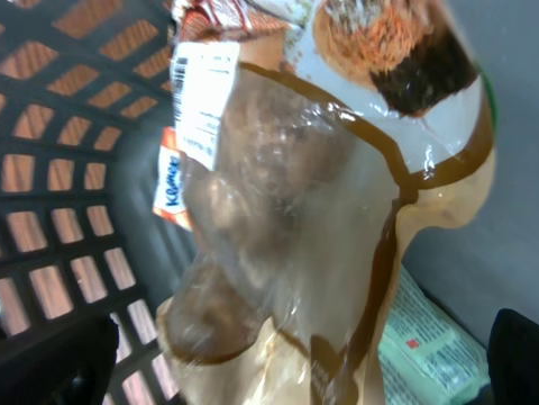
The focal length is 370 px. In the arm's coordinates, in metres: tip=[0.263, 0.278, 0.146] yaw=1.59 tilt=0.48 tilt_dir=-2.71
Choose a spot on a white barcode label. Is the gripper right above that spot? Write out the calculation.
White barcode label: pixel (204, 62)
Where the gripper would land: (304, 309)
Offset right in the picture ≈ -0.036 m
Offset up in the picture ≈ 0.081 m
Picture right, in the arm's axes = (cos(yaw), sin(yaw)) = (cos(1.59), sin(1.59)) = (-0.019, 1.000)
Picture up, in the arm's axes = (-sin(yaw), cos(yaw)) = (-1.000, -0.019)
Move = offset right × picture right + offset up × picture up = -0.036 × (-0.019, 1.000) + 0.081 × (-1.000, -0.019) = (-0.080, -0.038) m
Target = tip + move = (0.263, 0.278) + (-0.080, -0.038) = (0.183, 0.240) m
Distance to move = √((-0.080)² + (-0.038)²) = 0.089 m
Lined up (within 0.02 m)? 0.089 ≥ 0.02, so no
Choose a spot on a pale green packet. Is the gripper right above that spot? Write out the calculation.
Pale green packet: pixel (434, 363)
Where the gripper would land: (304, 309)
Offset right in the picture ≈ 0.052 m
Offset up in the picture ≈ -0.047 m
Picture right, in the arm's axes = (cos(yaw), sin(yaw)) = (cos(1.59), sin(1.59)) = (-0.019, 1.000)
Picture up, in the arm's axes = (-sin(yaw), cos(yaw)) = (-1.000, -0.019)
Move = offset right × picture right + offset up × picture up = 0.052 × (-0.019, 1.000) + (-0.047) × (-1.000, -0.019) = (0.046, 0.053) m
Target = tip + move = (0.263, 0.278) + (0.046, 0.053) = (0.309, 0.331) m
Distance to move = √(0.046² + 0.053²) = 0.070 m
Lined up (within 0.02 m)? 0.070 ≥ 0.02, so no
